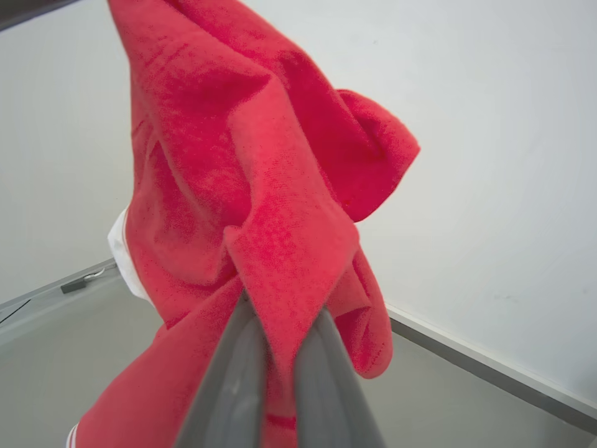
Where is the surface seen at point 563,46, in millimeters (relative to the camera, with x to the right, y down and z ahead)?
(340, -227, 386)

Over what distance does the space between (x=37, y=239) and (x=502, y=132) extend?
0.983 metres

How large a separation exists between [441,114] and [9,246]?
94.8 centimetres

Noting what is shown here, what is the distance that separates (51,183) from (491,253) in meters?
0.943

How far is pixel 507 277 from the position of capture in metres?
0.512

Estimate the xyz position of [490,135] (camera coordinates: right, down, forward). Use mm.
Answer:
(297, -136, 472)

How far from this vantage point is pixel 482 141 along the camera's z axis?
481mm

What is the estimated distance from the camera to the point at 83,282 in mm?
799

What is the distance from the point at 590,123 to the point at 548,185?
9.2 cm

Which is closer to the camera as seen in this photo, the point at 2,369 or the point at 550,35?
the point at 550,35

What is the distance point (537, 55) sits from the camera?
40.6 centimetres

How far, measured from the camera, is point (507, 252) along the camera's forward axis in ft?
1.645

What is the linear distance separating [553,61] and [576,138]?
4.14 inches

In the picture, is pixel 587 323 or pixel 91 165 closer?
pixel 587 323

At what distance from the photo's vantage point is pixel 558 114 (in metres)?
0.409

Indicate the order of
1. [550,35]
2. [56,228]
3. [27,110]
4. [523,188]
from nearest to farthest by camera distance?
1. [550,35]
2. [523,188]
3. [27,110]
4. [56,228]

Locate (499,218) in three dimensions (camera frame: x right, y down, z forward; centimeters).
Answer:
(33.2, -0.9, 49.6)

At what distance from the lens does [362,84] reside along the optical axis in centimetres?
58.7

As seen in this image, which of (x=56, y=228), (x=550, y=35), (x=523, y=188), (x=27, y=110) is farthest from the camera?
(x=56, y=228)

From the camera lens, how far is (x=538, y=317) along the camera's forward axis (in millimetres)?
496

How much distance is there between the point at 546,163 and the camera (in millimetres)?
434

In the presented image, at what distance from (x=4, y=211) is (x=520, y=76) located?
1.002 meters

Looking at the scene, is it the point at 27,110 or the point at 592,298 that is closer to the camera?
the point at 592,298
